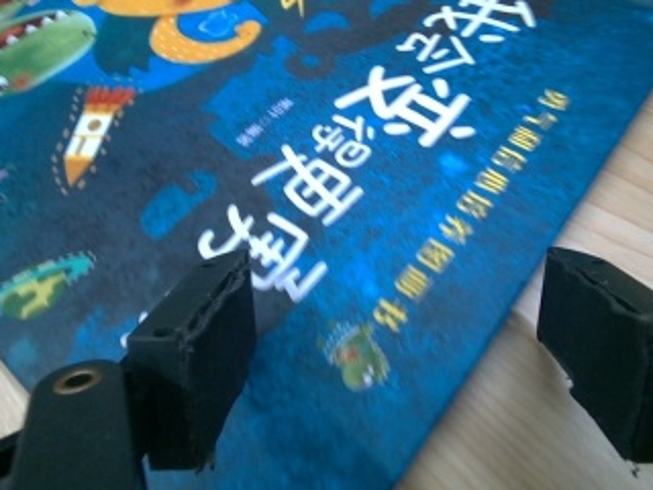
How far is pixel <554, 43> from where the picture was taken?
It's about 0.146 m away.

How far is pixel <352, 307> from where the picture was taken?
It's about 0.108 m away.

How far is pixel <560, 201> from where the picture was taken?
It's about 0.116 m away.

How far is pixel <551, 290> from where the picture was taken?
It's about 0.084 m away.

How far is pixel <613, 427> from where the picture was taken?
It's about 0.068 m away.

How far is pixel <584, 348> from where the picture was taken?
It's about 0.074 m away.

